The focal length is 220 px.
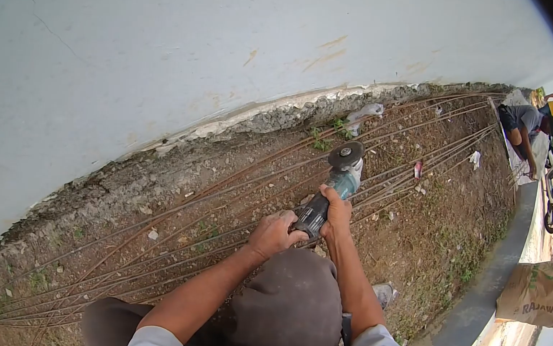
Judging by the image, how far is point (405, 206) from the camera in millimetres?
751

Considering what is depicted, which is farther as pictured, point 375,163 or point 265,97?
point 375,163

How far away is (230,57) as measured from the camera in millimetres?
279

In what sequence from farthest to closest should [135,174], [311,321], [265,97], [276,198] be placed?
1. [276,198]
2. [135,174]
3. [265,97]
4. [311,321]

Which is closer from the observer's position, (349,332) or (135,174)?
(349,332)

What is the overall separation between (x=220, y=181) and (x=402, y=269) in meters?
0.753

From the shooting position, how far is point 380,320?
1.076 feet

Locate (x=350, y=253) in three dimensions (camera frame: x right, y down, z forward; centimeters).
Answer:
(15.9, 16.4, 42.9)

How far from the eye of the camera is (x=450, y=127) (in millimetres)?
879

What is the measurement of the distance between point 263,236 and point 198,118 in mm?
269

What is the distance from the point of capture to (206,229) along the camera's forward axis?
0.623m

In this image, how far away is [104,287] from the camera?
50.8cm

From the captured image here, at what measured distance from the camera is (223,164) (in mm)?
670

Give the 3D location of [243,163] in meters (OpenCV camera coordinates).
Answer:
(-0.100, -0.030, 0.676)

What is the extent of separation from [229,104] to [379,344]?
0.513 meters

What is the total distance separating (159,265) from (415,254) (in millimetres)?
951

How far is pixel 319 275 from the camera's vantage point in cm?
28.7

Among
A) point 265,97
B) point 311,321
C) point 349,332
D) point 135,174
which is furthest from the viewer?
point 135,174

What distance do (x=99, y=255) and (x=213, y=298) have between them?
547mm

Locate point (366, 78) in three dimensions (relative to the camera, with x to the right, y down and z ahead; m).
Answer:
(0.237, -0.251, 0.513)

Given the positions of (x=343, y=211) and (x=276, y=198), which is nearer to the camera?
(x=343, y=211)

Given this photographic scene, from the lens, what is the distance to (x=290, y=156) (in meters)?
0.701

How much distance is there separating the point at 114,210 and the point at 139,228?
105mm
